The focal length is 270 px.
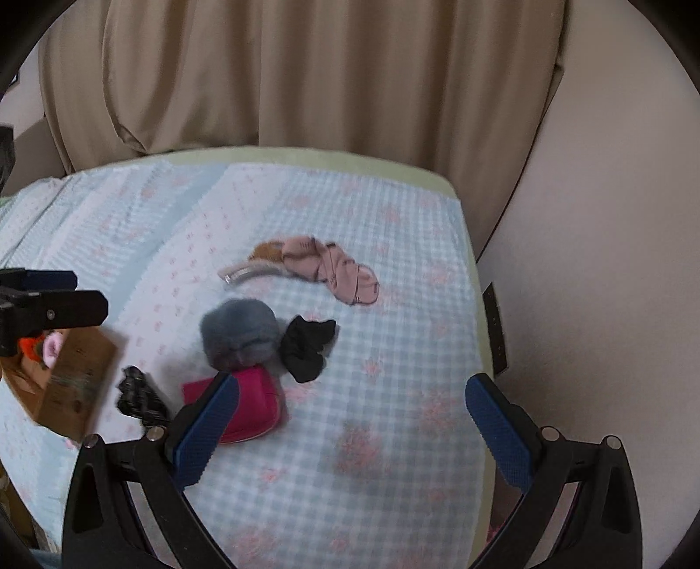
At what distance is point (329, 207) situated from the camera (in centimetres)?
41.2

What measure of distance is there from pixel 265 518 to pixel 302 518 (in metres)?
0.03

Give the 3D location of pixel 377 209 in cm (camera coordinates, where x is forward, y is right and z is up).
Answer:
(41.9, 4.4, 14.1)

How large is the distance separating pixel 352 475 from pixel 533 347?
377 millimetres

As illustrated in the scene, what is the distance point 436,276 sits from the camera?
13.47 inches

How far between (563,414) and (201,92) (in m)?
0.99

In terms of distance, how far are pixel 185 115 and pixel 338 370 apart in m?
0.74

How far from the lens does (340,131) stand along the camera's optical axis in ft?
1.80

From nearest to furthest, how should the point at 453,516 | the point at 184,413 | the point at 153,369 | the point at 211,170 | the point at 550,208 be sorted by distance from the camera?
the point at 184,413 < the point at 453,516 < the point at 153,369 < the point at 550,208 < the point at 211,170

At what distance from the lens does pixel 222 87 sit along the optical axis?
45.8cm

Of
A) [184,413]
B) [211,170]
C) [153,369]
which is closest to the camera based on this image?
[184,413]

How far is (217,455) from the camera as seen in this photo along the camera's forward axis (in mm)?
198

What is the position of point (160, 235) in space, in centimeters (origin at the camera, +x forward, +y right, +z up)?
(35.8, -31.6, 10.2)

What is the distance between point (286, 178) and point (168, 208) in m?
0.23

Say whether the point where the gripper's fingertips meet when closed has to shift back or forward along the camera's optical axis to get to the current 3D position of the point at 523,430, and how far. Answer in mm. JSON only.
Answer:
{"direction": "back", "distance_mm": 66}

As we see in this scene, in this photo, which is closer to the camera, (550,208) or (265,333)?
(265,333)

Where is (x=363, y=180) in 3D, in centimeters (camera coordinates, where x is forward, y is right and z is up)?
(46.2, 2.4, 21.2)

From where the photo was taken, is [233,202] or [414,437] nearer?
[414,437]

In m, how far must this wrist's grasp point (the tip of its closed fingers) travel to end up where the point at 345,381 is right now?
0.14

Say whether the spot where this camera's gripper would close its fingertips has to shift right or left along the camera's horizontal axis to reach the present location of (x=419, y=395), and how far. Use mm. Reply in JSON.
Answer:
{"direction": "right", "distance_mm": 69}

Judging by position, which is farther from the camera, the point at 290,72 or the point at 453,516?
the point at 290,72

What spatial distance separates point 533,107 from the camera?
1.180 feet

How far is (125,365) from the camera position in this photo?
0.766 ft

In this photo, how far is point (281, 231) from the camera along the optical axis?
37.3 cm

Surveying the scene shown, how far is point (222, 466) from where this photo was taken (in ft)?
0.63

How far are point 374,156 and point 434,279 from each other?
0.42m

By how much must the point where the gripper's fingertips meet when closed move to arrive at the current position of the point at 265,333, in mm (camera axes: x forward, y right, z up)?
(87, -72, 6)
